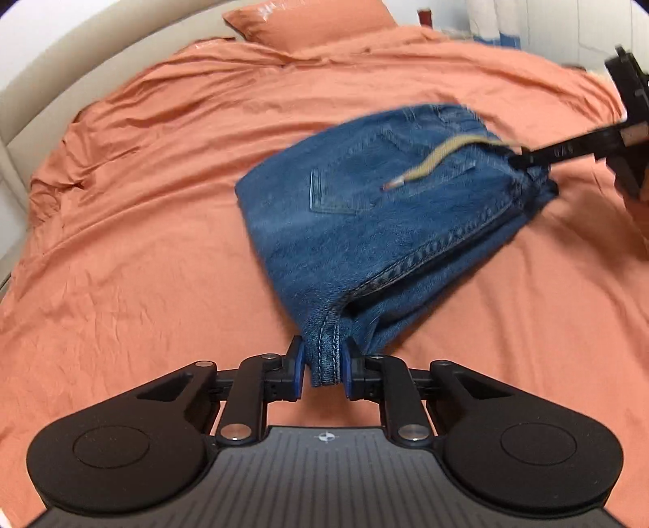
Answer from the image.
**Question:** Who's farther from the camera here, the pants at (390, 228) or the tan belt at (430, 167)?
**Answer:** Looks like the tan belt.

**Question:** distance camera the spot at (179, 251)
I need it in inches.
**Answer:** Depth: 13.5 inches.

**Question:** Less than 9 inches between the lens and the orange bedspread at (142, 244)? Reply YES or NO.
**Answer:** NO

**Question:** If you stretched a string from the tan belt at (430, 167) straight to the orange bedspread at (142, 244), how long would it be in inches?
**Answer:** Just about 14.7 inches.

**Question:** What's the camera-distance offset of the spot at (297, 63) beyond the spot at (162, 275) in inches?
**Answer:** Just about 17.9 inches.

